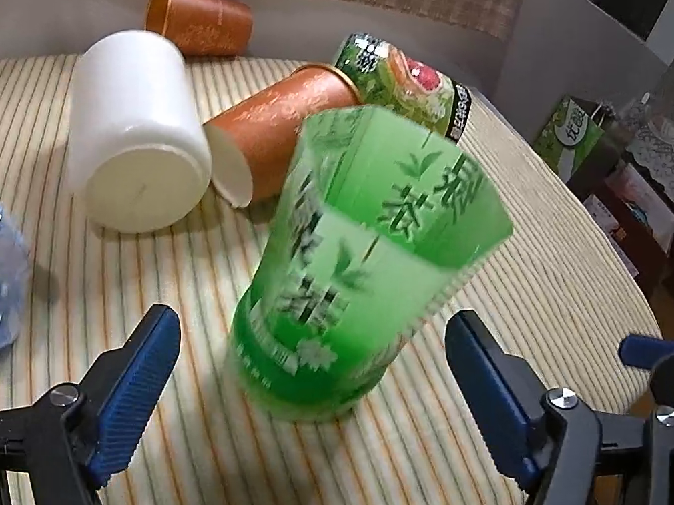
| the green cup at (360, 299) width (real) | 1.9 in. |
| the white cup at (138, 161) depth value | 6.6 in. |
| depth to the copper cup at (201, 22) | 12.2 in. |
